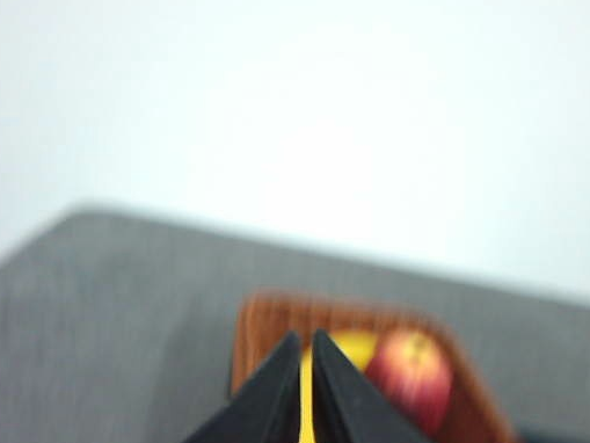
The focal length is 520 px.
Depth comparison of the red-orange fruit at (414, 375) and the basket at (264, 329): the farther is the basket.
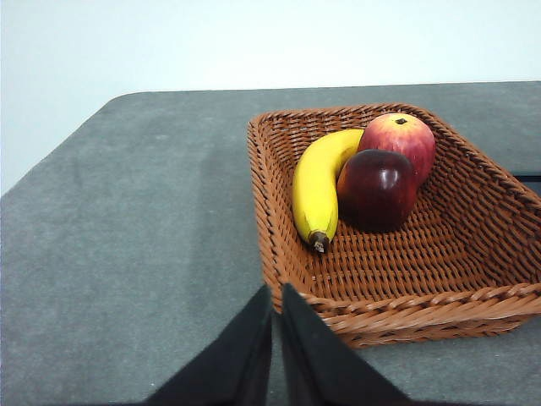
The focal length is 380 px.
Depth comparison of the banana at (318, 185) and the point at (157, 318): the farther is the banana at (318, 185).
